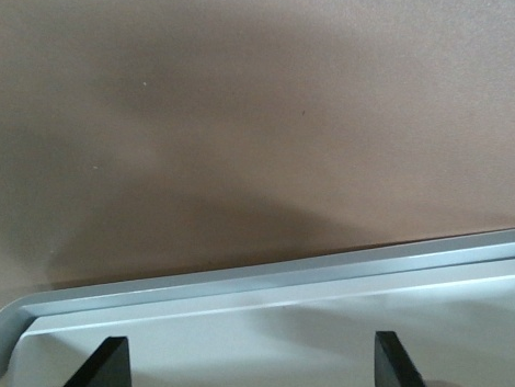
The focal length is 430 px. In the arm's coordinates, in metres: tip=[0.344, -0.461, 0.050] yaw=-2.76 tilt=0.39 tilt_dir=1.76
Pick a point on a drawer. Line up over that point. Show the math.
Drawer: pixel (289, 283)
Going straight down, the gripper lands at: (265, 281)
Error right in the image ≈ 0.011 m
Error up in the image ≈ -0.001 m
Image right, in the arm's axes = (cos(yaw), sin(yaw)) = (cos(-2.76), sin(-2.76)) = (-0.928, -0.372)
Image up, in the arm's axes = (-sin(yaw), cos(yaw)) = (0.372, -0.928)
Move = error right * image right + error up * image up = 0.011 * (-0.928, -0.372) + (-0.001) * (0.372, -0.928) = (-0.011, -0.003) m
Goal = tip + move = (0.344, -0.461) + (-0.011, -0.003) = (0.333, -0.464) m
Length of the move = sqrt((-0.011)^2 + (-0.003)^2) = 0.011 m
Lined up before the move (within 0.02 m)? 0.011 < 0.02, so yes
